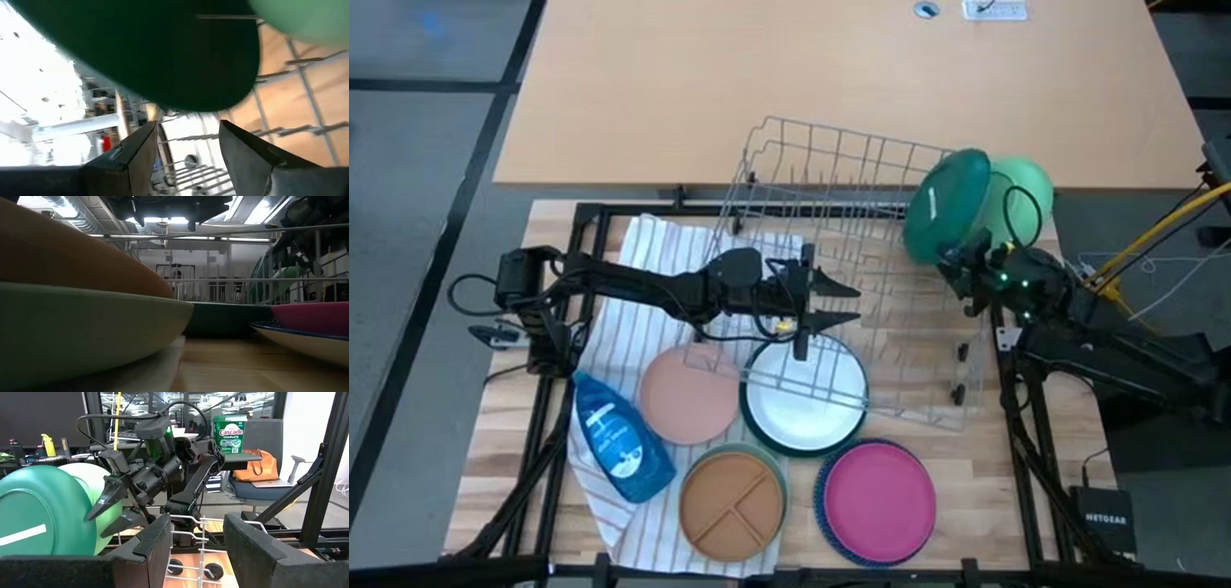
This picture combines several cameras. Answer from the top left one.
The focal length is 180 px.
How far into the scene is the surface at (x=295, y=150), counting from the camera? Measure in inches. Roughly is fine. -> 10
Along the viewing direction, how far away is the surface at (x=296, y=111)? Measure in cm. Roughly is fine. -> 24
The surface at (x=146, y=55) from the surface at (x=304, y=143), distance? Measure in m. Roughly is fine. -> 0.24
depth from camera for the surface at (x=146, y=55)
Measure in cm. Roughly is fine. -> 14
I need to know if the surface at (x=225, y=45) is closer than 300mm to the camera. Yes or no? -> yes
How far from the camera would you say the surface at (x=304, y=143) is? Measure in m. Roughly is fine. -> 0.24
